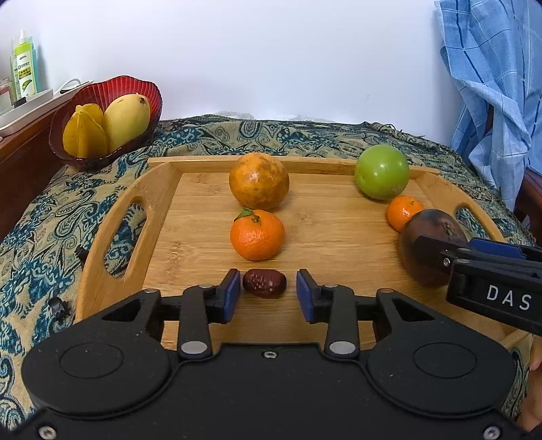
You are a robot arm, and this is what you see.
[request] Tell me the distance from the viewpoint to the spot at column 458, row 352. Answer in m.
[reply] Relative to the camera, the spot at column 458, row 352 sits at a depth of 0.046 m.
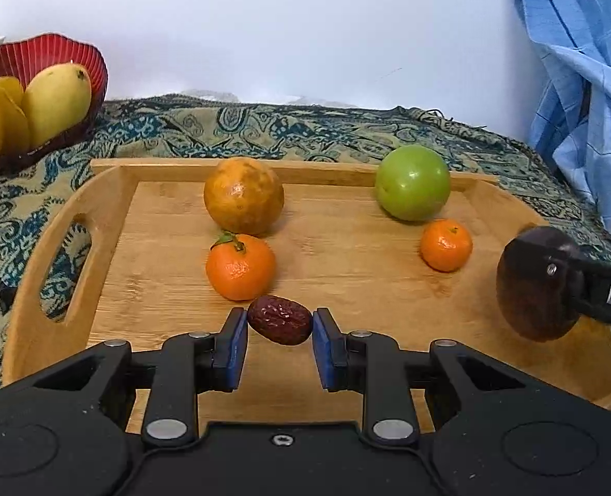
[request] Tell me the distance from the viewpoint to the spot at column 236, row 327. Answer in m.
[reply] Relative to the camera, the spot at column 236, row 327 sits at a depth of 0.126 m.
